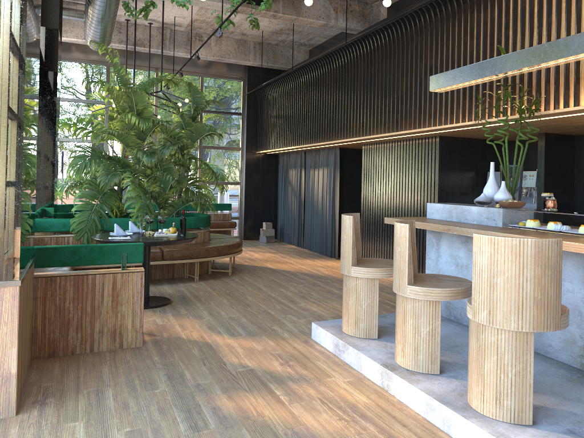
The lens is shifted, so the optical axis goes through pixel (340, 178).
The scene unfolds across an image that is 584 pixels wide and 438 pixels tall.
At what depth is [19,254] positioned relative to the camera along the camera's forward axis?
115 inches

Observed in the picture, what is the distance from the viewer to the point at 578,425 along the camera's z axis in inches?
104

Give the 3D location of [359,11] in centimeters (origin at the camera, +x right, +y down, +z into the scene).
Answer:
(32, -281, 851)

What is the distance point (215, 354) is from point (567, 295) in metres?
2.68

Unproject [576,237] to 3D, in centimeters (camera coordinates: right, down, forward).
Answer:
(159, 40, 339)

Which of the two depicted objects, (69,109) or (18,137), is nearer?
(18,137)

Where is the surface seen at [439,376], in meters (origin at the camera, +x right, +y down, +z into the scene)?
(0.64, 1.28, 3.27)

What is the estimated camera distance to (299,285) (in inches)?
265

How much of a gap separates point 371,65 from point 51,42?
166 inches

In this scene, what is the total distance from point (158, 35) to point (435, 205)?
7.73m

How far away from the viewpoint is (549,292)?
261 centimetres

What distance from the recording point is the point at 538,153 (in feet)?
19.9

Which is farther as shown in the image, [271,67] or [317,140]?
[271,67]

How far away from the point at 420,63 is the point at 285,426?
456cm

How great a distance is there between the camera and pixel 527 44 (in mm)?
4698

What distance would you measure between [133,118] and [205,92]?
477cm

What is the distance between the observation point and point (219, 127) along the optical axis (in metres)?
11.7

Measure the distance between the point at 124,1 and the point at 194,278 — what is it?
3.73 metres

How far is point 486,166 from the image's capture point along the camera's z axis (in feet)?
23.0

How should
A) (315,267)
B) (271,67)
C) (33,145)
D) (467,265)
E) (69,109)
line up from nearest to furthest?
(33,145) → (467,265) → (315,267) → (69,109) → (271,67)

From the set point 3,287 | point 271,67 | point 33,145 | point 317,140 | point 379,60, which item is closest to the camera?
point 3,287

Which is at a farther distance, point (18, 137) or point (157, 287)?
point (157, 287)

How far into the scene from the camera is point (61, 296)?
3.89 meters
